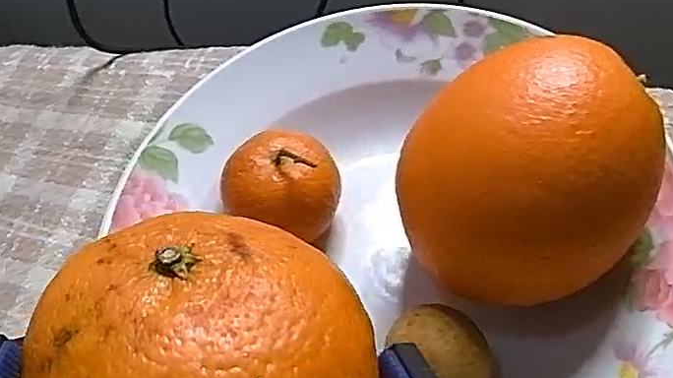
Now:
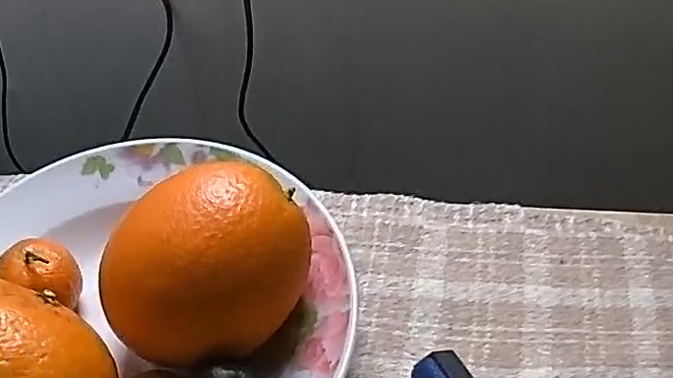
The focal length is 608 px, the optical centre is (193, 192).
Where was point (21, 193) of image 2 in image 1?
[241, 70]
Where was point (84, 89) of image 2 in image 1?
out of view
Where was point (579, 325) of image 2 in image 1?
out of view
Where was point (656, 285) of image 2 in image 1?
out of view
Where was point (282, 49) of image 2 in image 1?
out of view
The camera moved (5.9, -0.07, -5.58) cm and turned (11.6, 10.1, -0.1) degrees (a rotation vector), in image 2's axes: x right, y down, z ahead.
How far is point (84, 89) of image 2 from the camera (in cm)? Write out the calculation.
In image 1: out of view, so can't triangulate
Depth by eye ≈ 46.1 cm
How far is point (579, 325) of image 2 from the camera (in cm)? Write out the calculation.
In image 1: out of view, so can't triangulate
Depth by eye ≈ 19.6 cm
